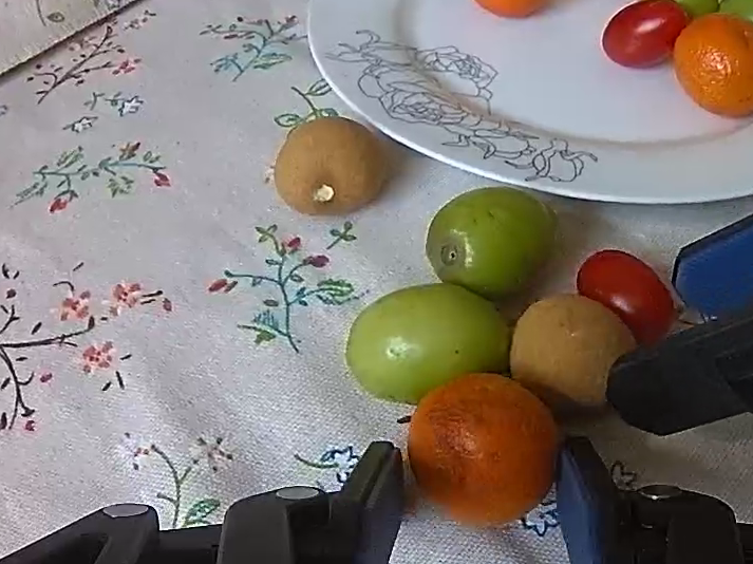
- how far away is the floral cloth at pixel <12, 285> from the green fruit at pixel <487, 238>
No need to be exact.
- ~14 centimeters
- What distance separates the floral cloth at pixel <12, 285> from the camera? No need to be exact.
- It's roughly 20 centimeters from the lens.
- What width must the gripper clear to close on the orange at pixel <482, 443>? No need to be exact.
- Maybe 3 centimeters.
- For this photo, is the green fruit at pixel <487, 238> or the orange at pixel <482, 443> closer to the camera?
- The orange is closer.
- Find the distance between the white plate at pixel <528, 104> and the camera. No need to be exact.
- Estimated at 25 centimeters.
